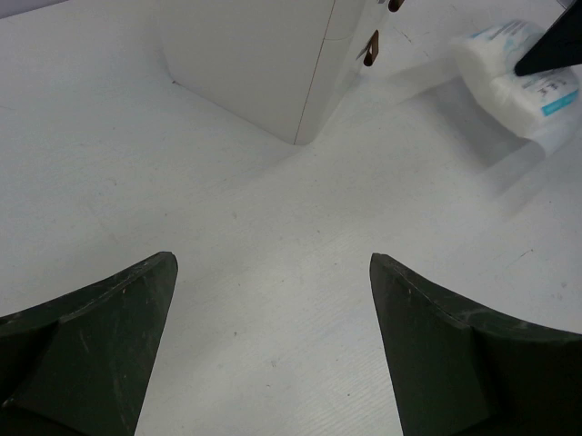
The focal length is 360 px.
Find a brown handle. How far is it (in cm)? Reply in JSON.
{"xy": [373, 49], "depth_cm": 40.6}
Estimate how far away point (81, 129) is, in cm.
38.5
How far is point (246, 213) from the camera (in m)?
0.38
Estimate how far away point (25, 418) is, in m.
0.07
